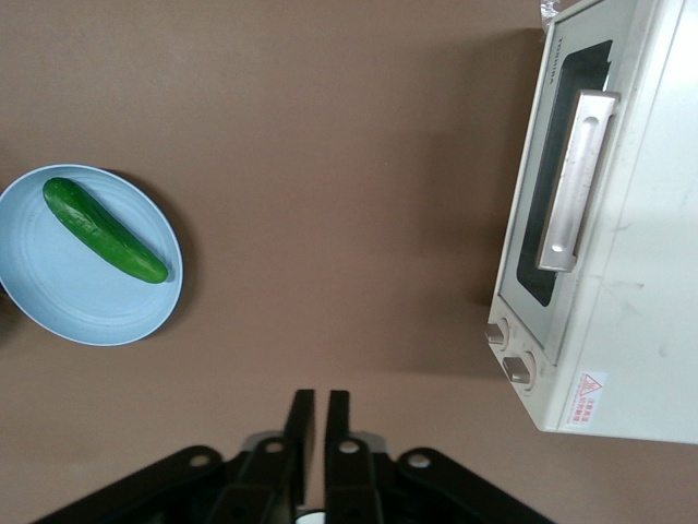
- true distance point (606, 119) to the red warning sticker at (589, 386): 210 mm
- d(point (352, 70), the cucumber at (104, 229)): 329 mm
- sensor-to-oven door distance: 309 mm
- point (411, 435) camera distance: 605 mm
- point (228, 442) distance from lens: 606 mm
